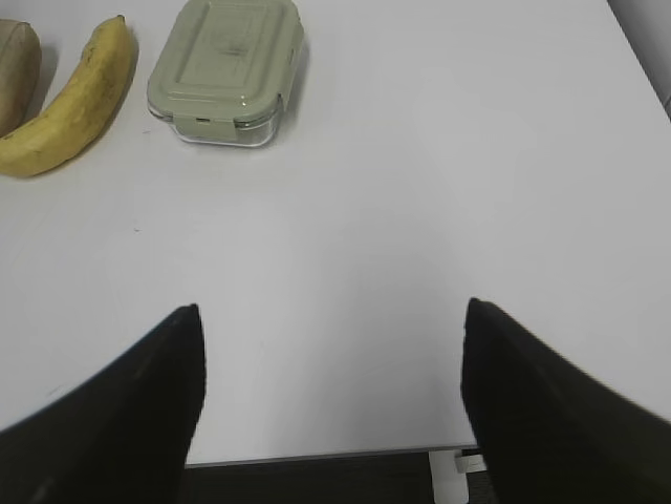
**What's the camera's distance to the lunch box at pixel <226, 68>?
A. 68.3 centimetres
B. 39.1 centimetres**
B

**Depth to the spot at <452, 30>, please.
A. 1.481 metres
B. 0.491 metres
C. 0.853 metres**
B

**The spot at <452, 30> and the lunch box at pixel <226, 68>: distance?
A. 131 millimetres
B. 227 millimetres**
B

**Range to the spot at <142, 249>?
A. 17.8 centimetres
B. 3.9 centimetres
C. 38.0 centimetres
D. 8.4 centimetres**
C

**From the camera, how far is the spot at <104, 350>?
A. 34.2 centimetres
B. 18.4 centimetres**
A

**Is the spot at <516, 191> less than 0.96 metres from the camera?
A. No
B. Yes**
B

